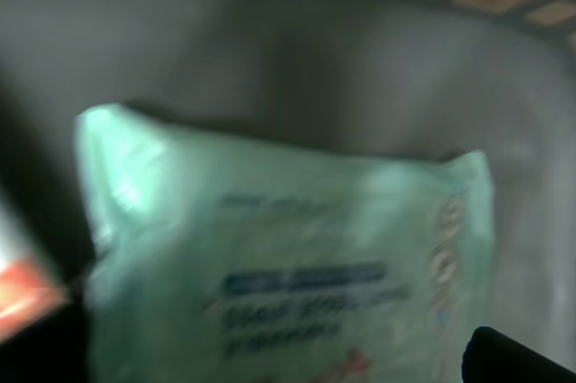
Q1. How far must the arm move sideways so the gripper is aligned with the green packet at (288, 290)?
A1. Right by 0.7 cm

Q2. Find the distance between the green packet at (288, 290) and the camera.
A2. About 10.1 cm

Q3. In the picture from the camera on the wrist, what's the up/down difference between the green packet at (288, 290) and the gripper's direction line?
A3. Up by 0.9 cm

